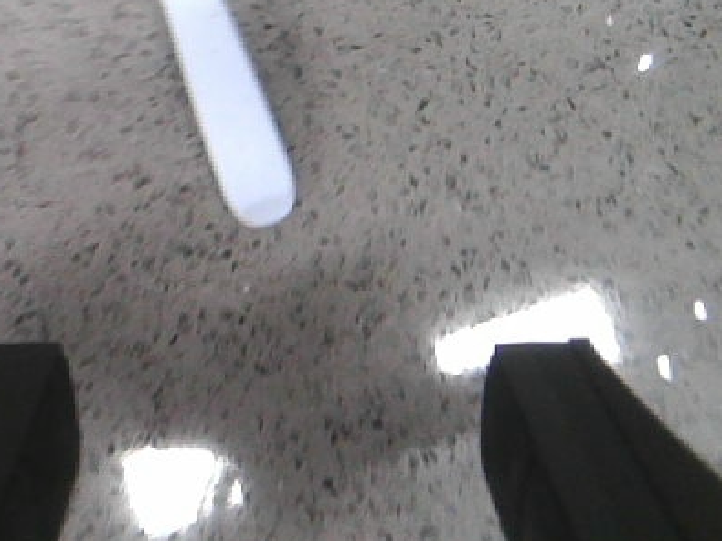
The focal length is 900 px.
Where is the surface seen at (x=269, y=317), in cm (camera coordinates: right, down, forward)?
(-2.3, 1.2, 22.7)

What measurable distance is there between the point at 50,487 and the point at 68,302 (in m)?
0.130

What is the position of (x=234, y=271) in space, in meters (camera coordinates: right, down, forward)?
(-0.032, 0.000, 0.227)

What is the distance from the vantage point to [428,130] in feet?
0.757

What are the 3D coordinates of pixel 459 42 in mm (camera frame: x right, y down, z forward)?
(26, -59, 232)

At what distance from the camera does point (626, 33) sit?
0.234m

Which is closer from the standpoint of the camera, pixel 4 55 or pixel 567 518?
pixel 567 518

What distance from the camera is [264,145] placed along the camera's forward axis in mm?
215

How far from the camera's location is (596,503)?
0.087 meters

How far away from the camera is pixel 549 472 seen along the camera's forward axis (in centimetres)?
9.1

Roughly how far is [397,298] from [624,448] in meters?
0.137

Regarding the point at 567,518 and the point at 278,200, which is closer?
the point at 567,518

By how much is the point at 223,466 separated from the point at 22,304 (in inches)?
2.54

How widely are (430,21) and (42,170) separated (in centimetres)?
10.7

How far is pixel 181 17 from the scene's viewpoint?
0.211m

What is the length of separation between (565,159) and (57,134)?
0.426 ft

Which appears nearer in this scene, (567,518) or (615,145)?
(567,518)

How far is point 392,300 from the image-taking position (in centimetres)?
22.9

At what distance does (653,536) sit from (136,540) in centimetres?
16.7

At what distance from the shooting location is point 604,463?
0.301ft

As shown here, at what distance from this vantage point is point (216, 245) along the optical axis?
8.93 inches
